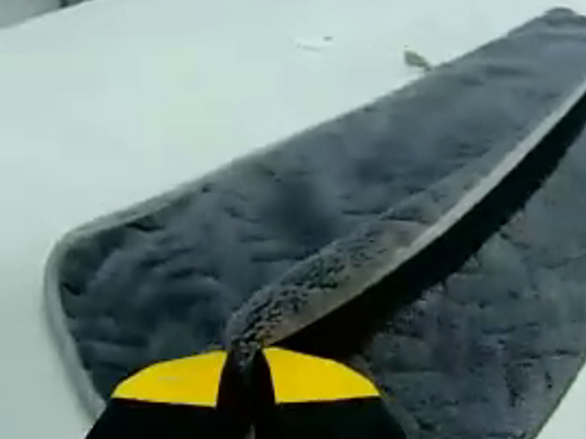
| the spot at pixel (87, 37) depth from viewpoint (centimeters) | 56.6 |
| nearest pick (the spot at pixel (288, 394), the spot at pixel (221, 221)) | spot at pixel (288, 394) |
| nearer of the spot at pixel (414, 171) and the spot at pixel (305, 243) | spot at pixel (305, 243) |
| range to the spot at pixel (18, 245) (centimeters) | 23.7 |
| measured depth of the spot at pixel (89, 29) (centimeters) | 60.5 |
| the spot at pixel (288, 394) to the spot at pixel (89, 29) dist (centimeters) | 67.7 |
